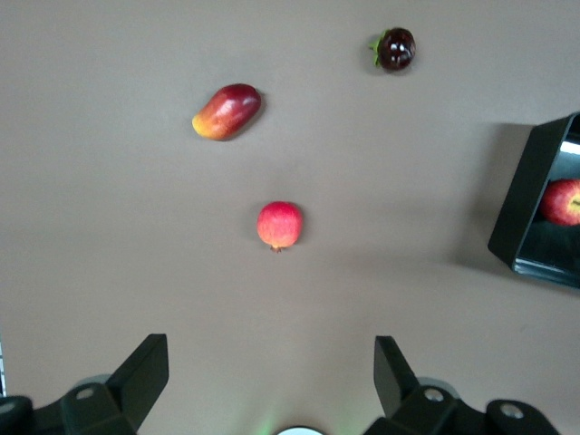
Is the breadth of the glossy red fruit at (228, 111) smaller than 0.13 m? Reply YES or NO.
YES

Figure out the length of the glossy red fruit at (228, 111).
Roughly 0.113 m

What's the camera depth reading for the glossy red fruit at (228, 111)?
Roughly 0.555 m

How far would I have to move to get from the glossy red fruit at (228, 111) to the box at (538, 248) in a straight line?
Roughly 0.580 m

